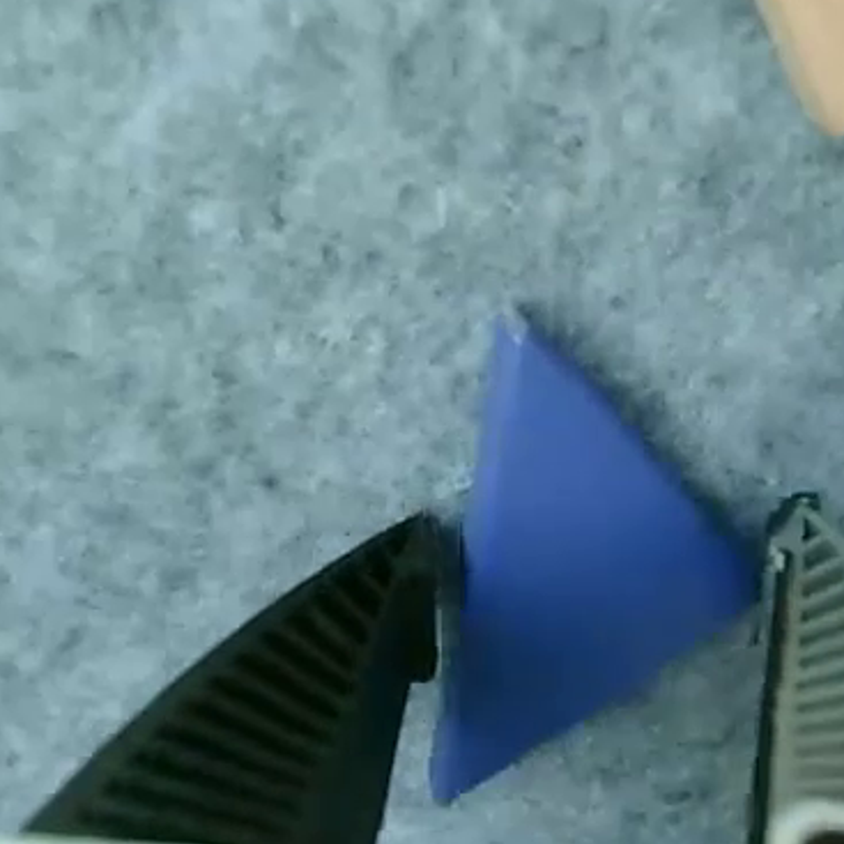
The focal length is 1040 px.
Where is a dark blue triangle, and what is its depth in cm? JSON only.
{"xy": [601, 573], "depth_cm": 11.6}
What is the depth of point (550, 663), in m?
0.119
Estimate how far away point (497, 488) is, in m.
0.110
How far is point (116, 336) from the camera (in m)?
0.103
